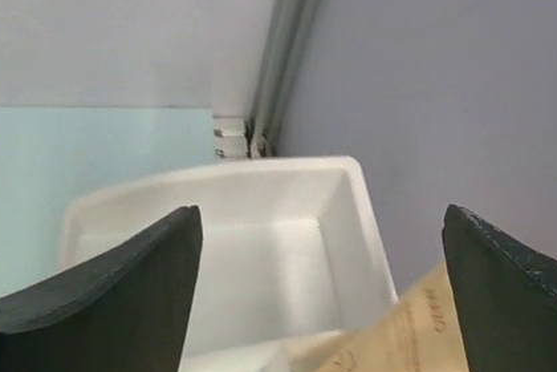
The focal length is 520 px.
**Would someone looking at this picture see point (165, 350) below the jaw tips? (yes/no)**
yes

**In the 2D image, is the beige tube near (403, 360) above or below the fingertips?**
below

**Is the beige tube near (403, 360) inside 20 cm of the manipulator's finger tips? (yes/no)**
yes

